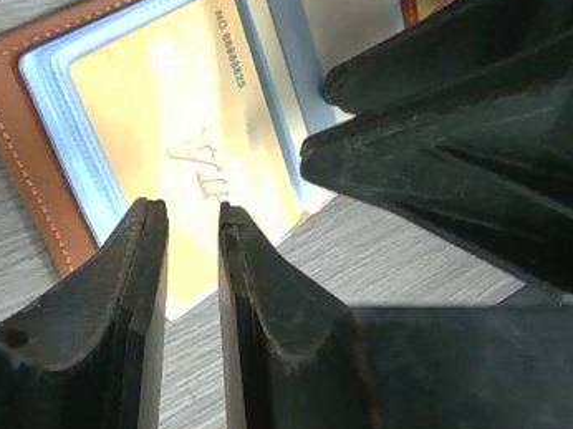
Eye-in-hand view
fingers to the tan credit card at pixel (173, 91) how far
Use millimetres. 52 millimetres.
